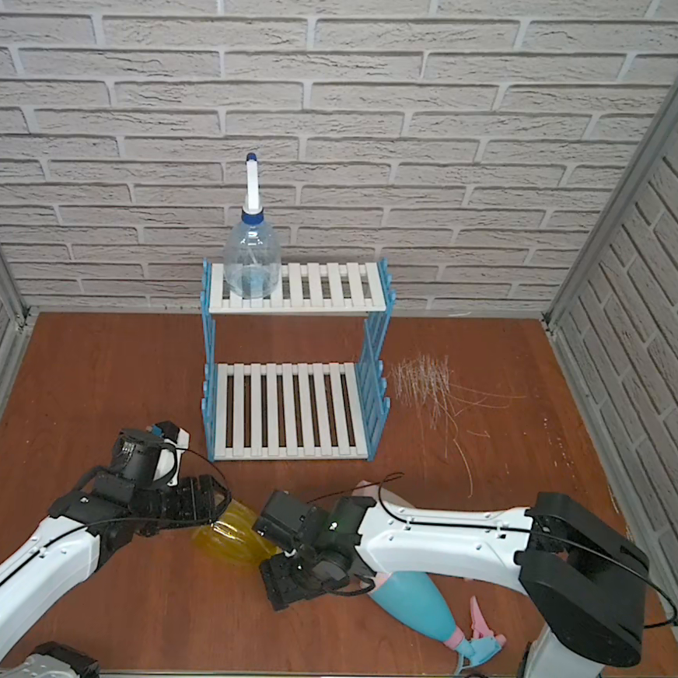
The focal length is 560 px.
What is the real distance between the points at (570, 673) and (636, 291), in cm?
72.6
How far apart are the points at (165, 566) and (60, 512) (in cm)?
32.8
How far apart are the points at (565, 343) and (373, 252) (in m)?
0.490
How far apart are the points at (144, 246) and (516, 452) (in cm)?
81.2
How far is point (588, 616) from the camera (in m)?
0.445
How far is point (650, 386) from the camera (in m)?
0.973
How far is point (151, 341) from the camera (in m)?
1.179
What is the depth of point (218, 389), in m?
1.083
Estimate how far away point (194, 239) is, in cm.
112.6
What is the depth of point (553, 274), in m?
1.183
